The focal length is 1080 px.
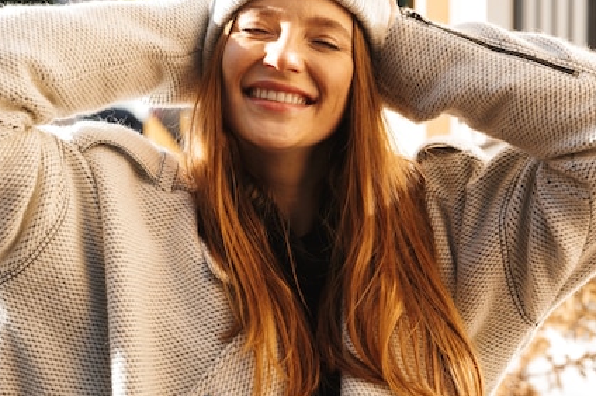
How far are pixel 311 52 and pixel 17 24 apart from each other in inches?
21.3

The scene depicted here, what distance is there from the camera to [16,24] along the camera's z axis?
1.95 meters

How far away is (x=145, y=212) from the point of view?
6.69 ft

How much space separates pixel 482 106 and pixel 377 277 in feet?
1.29

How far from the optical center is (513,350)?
7.07ft

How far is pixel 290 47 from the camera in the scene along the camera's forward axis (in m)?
1.99

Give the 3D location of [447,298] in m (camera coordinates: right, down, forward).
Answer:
(0.28, 0.19, 2.07)

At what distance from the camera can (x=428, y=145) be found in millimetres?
2241

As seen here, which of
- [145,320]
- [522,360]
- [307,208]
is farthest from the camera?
[522,360]

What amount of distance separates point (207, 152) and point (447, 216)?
50 cm

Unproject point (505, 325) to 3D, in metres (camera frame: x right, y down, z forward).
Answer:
(0.40, 0.25, 2.13)

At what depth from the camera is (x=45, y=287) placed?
6.27 ft

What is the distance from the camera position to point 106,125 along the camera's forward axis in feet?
6.87

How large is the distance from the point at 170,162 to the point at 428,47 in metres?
0.56

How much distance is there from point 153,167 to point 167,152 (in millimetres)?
93

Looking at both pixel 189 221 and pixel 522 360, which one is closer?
pixel 189 221

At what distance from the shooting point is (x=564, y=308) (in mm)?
3353

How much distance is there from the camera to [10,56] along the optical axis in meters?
1.90

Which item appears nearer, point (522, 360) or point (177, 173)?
point (177, 173)

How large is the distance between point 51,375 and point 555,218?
3.14 feet

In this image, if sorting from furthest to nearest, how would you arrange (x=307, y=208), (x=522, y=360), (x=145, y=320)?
(x=522, y=360) → (x=307, y=208) → (x=145, y=320)

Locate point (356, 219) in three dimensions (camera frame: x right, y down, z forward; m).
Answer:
(0.11, 0.04, 2.13)
